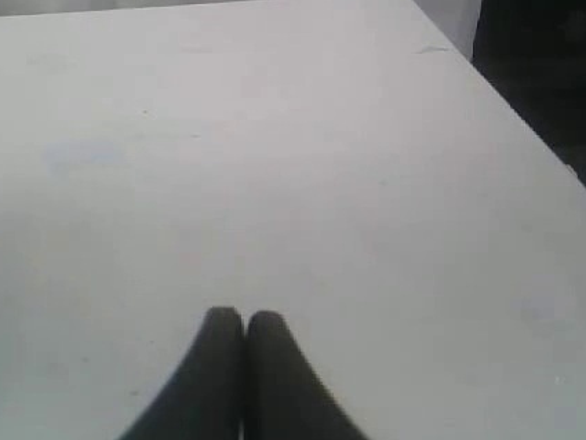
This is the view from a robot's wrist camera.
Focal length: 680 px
- measured distance the surface at (524, 44) to the surface at (436, 432): 193 cm.
- measured distance the surface at (36, 268) to the surface at (284, 46): 34 cm.
- measured distance the surface at (561, 335) to the surface at (523, 399): 5 cm.
- the surface at (436, 432) depth (from camera): 29 cm.
- the surface at (36, 268) depth (from camera): 37 cm.
- the surface at (284, 46) camera depth: 61 cm.
- the surface at (524, 44) camera distance: 201 cm.
- z offset the surface at (319, 173) from the surface at (561, 335): 11 cm.
